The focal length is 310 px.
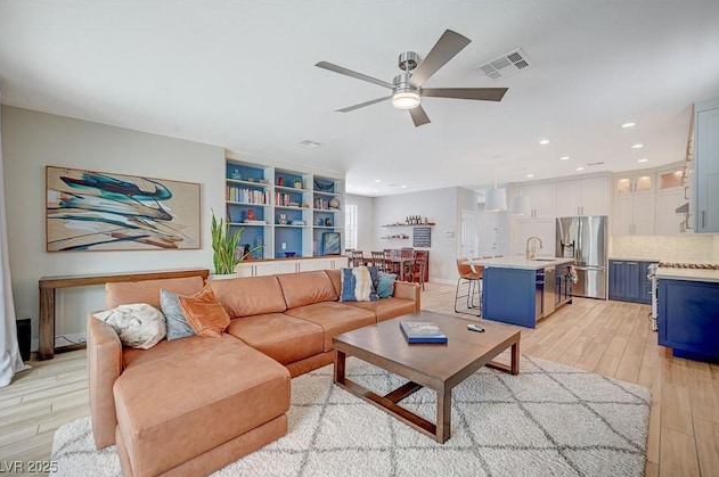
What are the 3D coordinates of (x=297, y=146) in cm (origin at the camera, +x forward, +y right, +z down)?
(465, -93, -139)

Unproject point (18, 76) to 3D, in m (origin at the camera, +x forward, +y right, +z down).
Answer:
(2.58, -2.86, -1.36)

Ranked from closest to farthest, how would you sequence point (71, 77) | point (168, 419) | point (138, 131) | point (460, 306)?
point (168, 419) → point (71, 77) → point (138, 131) → point (460, 306)

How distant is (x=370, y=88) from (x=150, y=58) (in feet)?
5.72

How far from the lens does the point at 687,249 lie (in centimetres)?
566

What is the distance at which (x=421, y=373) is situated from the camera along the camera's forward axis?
1795 millimetres

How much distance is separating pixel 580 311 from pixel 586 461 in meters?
4.23

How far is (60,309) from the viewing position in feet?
11.2

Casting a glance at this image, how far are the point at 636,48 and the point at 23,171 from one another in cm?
560

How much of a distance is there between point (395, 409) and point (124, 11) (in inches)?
118

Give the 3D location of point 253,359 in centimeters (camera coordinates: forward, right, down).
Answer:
(193, -66, 76)

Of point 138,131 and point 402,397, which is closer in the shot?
point 402,397

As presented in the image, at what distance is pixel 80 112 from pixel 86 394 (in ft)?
9.45

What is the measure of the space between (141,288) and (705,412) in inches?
169

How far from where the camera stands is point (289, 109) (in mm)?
3292

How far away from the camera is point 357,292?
3.62 metres

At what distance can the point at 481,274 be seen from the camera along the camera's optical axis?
5.25 metres

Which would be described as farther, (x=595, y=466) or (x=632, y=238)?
(x=632, y=238)

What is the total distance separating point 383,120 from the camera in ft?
11.7

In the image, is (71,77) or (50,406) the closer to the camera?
(50,406)

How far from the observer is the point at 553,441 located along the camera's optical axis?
1821mm

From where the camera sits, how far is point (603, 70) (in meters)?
2.46

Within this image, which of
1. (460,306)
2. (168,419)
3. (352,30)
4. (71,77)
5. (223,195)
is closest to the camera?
(168,419)
